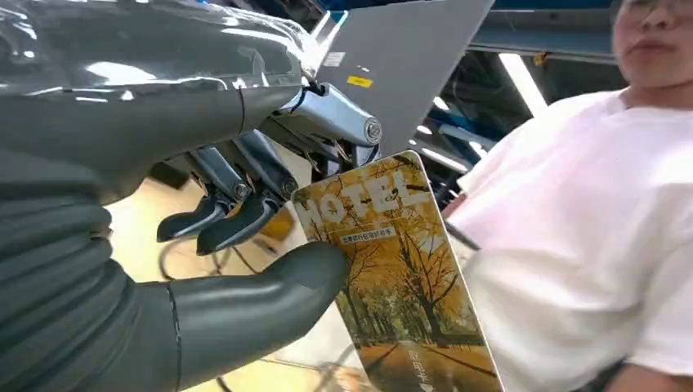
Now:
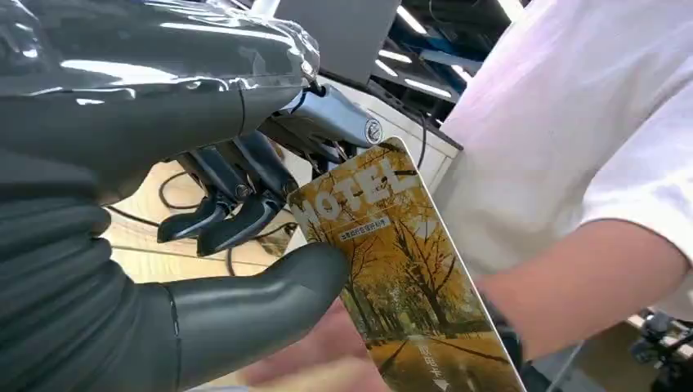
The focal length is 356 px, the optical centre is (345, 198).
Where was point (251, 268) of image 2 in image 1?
hidden
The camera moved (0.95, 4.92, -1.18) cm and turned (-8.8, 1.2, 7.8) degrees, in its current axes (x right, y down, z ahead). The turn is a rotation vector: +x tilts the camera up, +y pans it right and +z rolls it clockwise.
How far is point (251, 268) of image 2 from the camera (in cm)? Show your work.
Match in image 1: hidden, so can't triangulate
Estimated depth ≈ 42.0 cm
